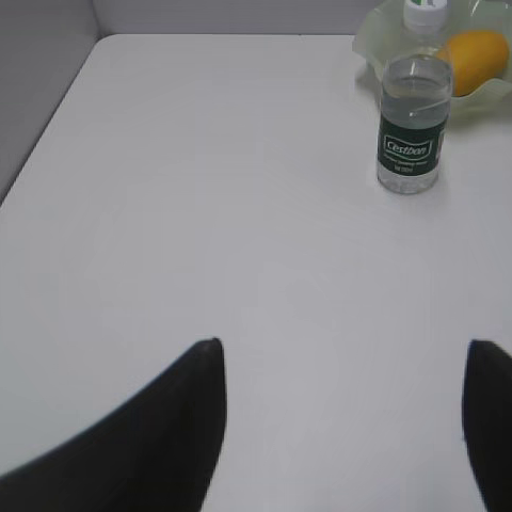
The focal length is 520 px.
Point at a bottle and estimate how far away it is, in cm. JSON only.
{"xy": [418, 79], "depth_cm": 40.2}
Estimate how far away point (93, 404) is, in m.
0.347
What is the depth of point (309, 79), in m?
0.629
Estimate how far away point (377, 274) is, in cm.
42.2
